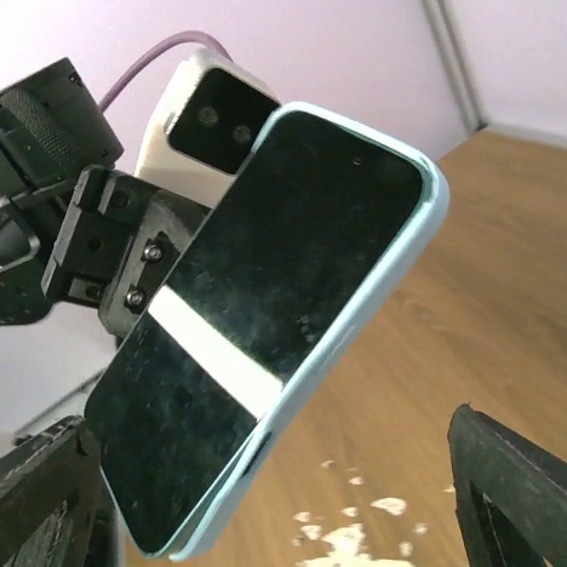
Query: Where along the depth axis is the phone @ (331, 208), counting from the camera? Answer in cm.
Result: 14.1 centimetres
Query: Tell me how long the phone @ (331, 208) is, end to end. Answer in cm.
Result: 14.6 centimetres
